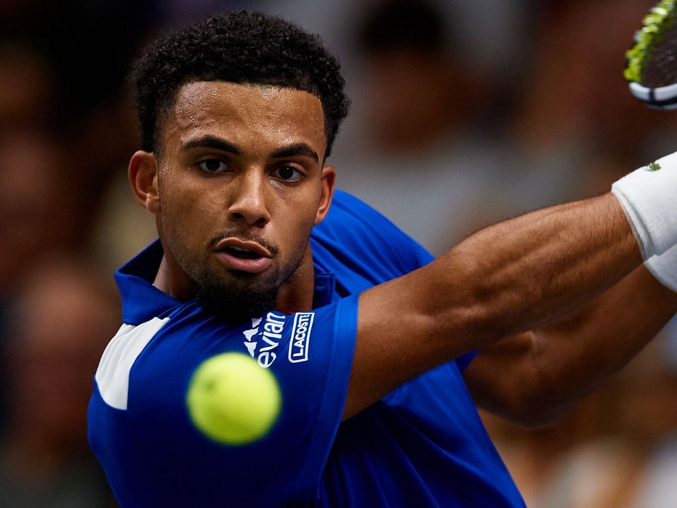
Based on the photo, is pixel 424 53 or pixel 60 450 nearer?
pixel 60 450

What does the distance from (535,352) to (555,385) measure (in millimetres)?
110

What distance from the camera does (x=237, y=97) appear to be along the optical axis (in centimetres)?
586

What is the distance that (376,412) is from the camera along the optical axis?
20.6 feet

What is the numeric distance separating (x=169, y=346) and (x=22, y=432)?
228 inches

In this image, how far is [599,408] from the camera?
11073 millimetres

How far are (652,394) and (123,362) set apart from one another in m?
5.42

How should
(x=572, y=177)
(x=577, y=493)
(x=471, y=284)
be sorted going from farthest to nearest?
(x=572, y=177) > (x=577, y=493) > (x=471, y=284)

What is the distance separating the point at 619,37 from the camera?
43.4 feet

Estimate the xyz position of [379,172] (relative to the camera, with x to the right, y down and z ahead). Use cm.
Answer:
(19, -38, 1402)

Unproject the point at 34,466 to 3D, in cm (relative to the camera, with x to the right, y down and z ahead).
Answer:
(-113, 79, 1145)

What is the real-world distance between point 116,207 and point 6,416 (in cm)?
299

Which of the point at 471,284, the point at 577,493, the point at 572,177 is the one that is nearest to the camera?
the point at 471,284

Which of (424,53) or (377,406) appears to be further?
(424,53)

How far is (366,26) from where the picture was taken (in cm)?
1482

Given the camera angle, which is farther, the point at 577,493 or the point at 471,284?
the point at 577,493

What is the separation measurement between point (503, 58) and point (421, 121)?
0.80 m

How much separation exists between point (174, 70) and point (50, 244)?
8.63 m

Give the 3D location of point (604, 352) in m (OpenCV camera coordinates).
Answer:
(0.63, 0.23, 7.20)

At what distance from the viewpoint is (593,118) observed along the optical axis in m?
13.1

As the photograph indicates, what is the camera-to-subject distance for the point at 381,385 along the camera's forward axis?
5786 mm

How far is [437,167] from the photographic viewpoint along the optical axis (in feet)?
45.3

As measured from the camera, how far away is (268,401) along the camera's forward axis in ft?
18.5
